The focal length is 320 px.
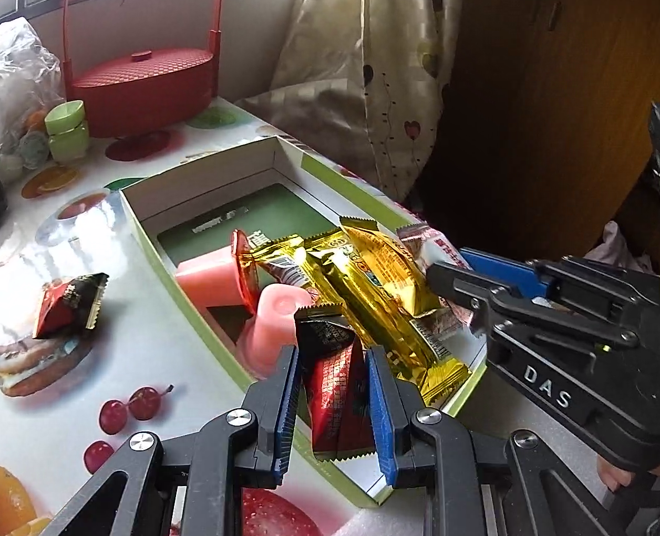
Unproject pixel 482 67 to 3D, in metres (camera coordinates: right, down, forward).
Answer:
(0.389, -0.515, 0.643)

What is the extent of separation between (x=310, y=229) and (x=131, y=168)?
7.95 inches

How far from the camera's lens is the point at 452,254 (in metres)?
0.170

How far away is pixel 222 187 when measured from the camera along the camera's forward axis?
0.262 meters

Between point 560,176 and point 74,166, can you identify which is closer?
point 74,166

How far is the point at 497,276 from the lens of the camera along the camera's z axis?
0.159m

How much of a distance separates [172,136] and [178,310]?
0.822 feet

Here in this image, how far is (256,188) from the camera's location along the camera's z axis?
0.269m

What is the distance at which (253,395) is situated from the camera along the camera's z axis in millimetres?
88

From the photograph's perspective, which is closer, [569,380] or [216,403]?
[569,380]

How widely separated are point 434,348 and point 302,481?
0.098m

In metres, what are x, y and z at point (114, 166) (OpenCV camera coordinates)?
(-0.226, -0.107, 0.271)

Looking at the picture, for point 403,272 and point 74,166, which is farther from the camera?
point 74,166

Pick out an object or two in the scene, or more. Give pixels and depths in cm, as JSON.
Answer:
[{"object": "fruit-print tablecloth", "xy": [132, 373], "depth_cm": 14.8}, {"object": "dark red packet", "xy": [69, 308], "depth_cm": 14.7}, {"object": "red-and-black snack packet", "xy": [334, 384], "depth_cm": 10.5}, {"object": "cardboard box", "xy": [143, 232], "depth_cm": 16.9}]

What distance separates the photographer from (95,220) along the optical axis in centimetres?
21.7

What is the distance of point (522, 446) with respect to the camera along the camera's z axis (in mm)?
60

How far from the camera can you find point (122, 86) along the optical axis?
273mm

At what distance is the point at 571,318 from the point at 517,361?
35 millimetres
